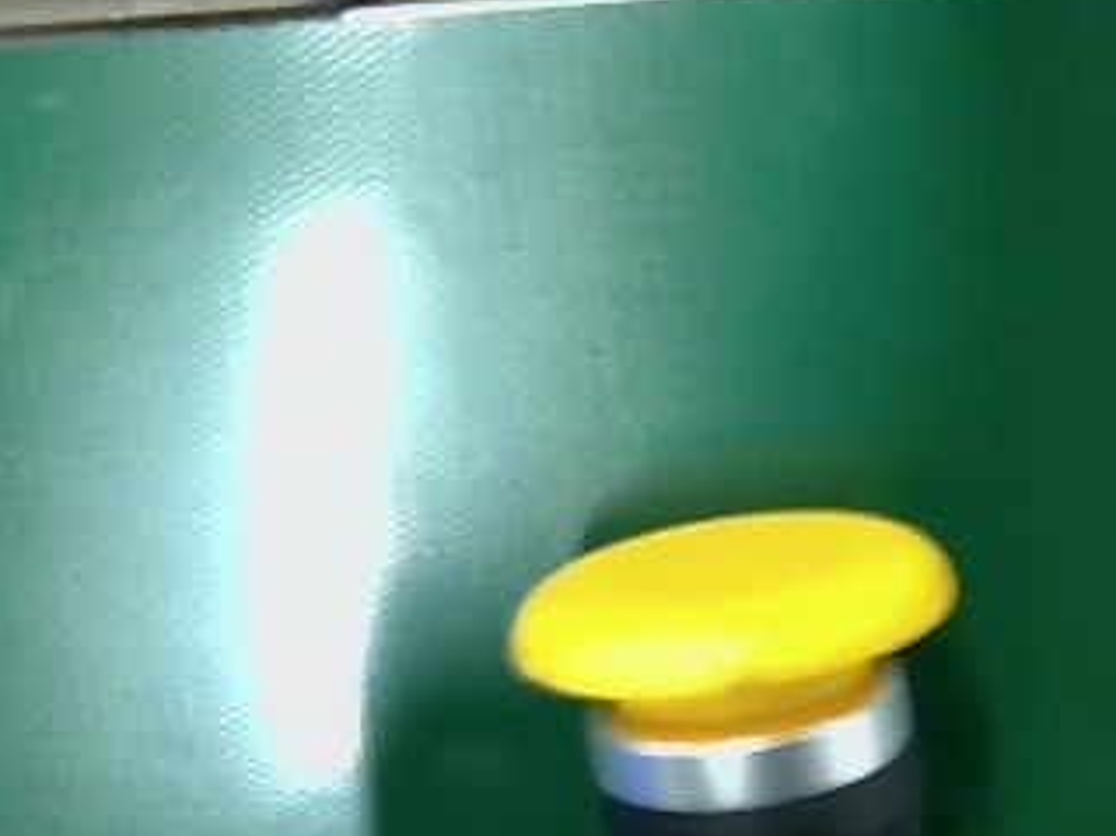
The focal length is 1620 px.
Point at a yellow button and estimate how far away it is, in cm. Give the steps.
Location: (750, 620)
Edge pixels: (511, 651), (953, 602)
Size in pixels = √((953 - 511)² + (651 - 602)²) = 445 px
Real size ≈ 4.2 cm
Depth = focal length × real size / size in pixels = 1620 × 4.2 / 445 = 15.3 cm
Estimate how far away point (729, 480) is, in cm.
16.7
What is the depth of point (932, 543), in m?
0.169
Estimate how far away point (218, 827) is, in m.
0.172
